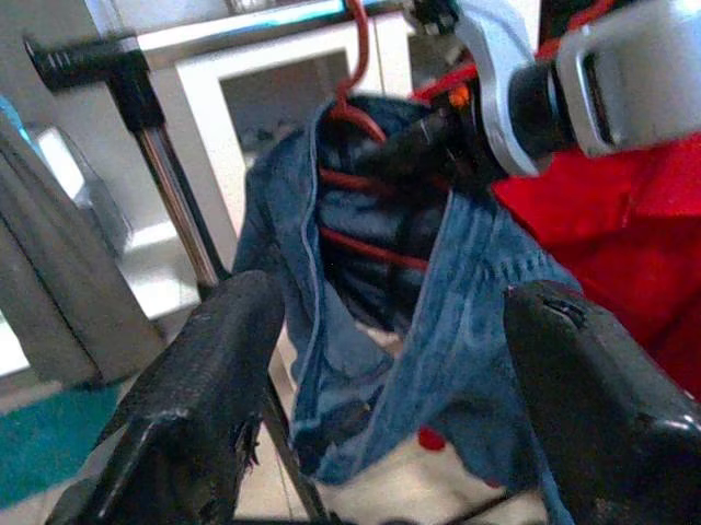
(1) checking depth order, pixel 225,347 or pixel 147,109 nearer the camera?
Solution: I'd say pixel 225,347.
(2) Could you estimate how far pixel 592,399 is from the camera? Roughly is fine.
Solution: About 3 inches from the camera.
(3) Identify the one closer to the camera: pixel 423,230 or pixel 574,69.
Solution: Going with pixel 574,69.
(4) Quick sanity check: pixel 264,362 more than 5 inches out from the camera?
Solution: no
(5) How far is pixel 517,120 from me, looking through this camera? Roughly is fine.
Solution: 9 inches, roughly.
